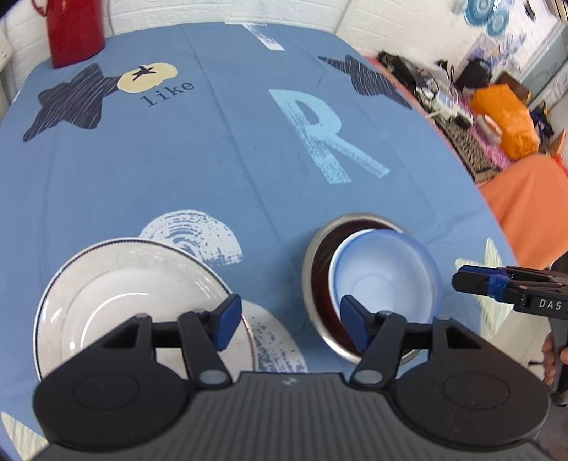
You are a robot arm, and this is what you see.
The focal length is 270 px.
- Depth estimate for the surface at (x=290, y=229), please. I need it in centimetres. No need to be exact.
- approx. 28 centimetres
- Find the distance between the surface at (x=335, y=117) and the camera. I need it in centimetres. No need to be exact.
- approx. 40 centimetres
- Going by depth from the camera, is the surface at (x=372, y=280) the nearer one relative to the surface at (x=271, y=29)? Write 1 for yes and 0 for no.
- 1
- Need depth of the surface at (x=88, y=121) from the camera. I need it in centimetres. No need to be exact.
- approx. 26 centimetres
- Depth reading at the surface at (x=336, y=293) (centimetres)? No need to be exact.
- approx. 20 centimetres
- how far between the surface at (x=336, y=293) and the surface at (x=335, y=117)
I need it in centimetres. No need to be exact.
- approx. 31 centimetres
- What distance separates the surface at (x=80, y=142) from the camera (centimetres)? No need to be exact.
- approx. 24 centimetres
